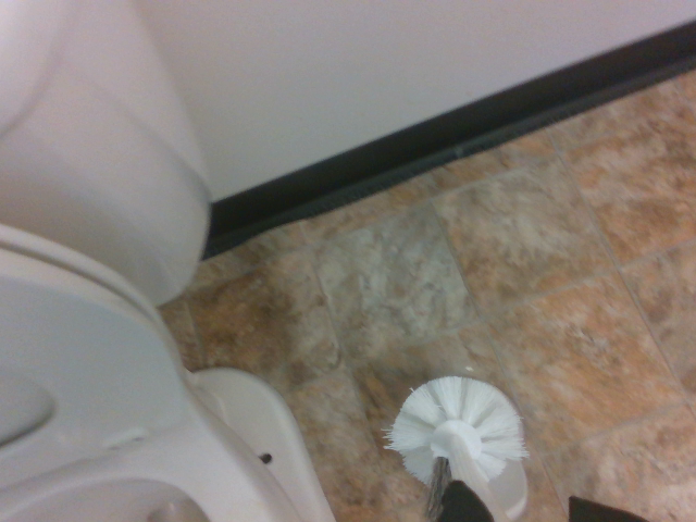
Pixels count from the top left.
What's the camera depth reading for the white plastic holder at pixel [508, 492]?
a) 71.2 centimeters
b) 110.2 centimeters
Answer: a
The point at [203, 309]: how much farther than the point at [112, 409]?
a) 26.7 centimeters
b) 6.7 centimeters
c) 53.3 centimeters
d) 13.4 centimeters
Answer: c
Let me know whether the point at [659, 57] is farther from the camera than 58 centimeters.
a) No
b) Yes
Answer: b
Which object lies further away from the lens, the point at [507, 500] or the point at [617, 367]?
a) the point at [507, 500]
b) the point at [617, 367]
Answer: b
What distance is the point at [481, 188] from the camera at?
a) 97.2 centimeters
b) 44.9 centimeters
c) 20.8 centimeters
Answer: a
